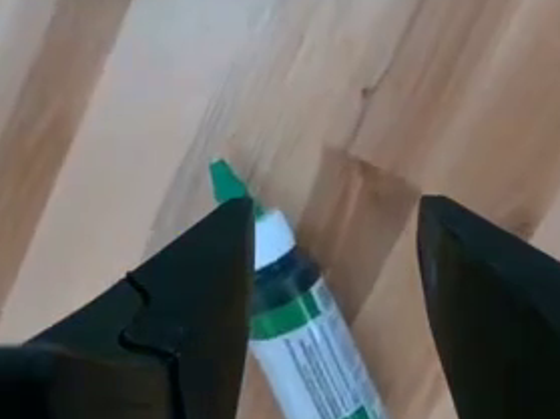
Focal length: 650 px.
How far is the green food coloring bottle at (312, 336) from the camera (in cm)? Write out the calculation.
Actual size ~ 3.3 cm
Endpoints: (259, 362), (344, 321)
Size in pixels = sqrt((344 - 259)**2 + (362 - 321)**2) = 94 px
Distance from the camera = focal length * actual size / size in pixels = 650 * 3.3 / 94 = 22.8 cm
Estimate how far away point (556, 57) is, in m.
0.23
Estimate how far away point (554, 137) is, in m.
0.24
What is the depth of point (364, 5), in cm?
24.1
